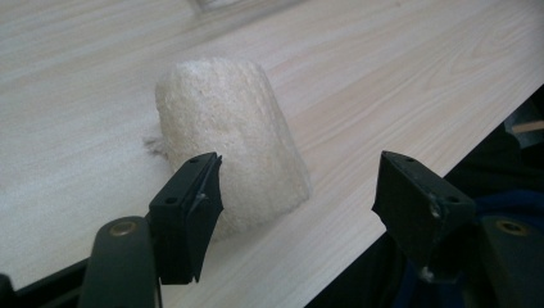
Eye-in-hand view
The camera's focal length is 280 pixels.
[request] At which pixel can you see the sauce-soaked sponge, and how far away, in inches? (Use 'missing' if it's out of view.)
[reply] missing
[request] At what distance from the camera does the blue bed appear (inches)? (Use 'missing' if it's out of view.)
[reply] missing
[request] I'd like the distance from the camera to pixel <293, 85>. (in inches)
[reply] Around 8.0 inches
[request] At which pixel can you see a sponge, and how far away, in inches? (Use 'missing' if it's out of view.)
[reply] <231, 137>, 4.7 inches
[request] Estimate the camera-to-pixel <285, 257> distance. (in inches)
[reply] Around 7.2 inches
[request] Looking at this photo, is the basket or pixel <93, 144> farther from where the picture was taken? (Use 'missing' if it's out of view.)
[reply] missing
